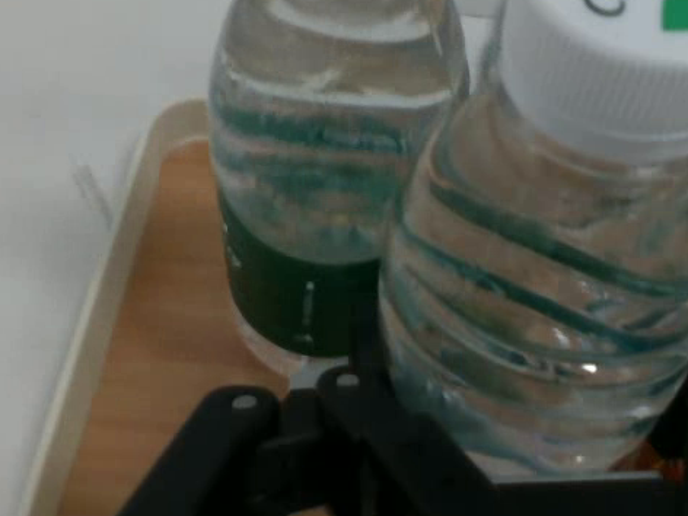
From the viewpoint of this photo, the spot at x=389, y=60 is 15 centimeters away.
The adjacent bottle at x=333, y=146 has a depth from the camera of 16 centimeters.
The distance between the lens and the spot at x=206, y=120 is 34 centimeters.
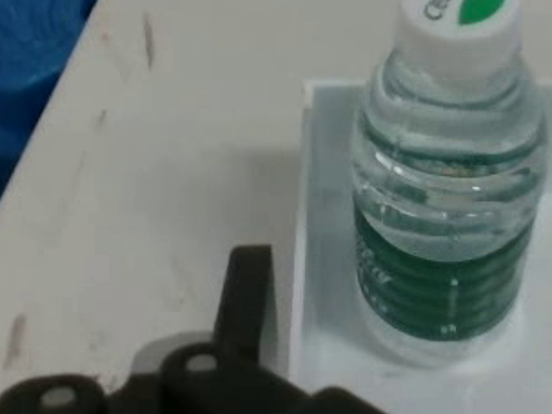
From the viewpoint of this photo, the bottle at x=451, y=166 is 30 centimeters away.
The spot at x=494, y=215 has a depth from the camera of 32 centimeters.
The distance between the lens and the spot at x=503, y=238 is 33 centimeters.
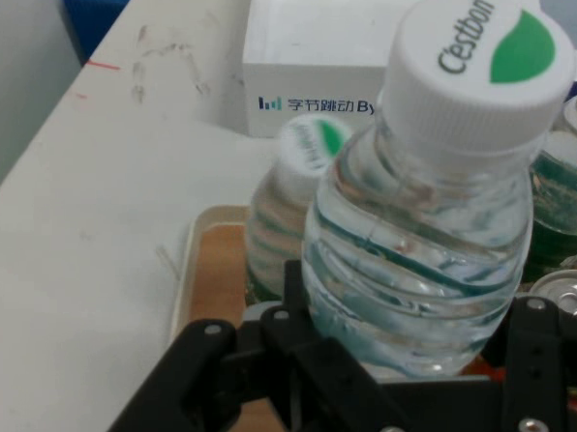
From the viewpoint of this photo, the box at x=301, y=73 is 43 centimeters away.
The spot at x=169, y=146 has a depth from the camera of 48 centimeters.
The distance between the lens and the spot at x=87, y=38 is 76 centimeters.
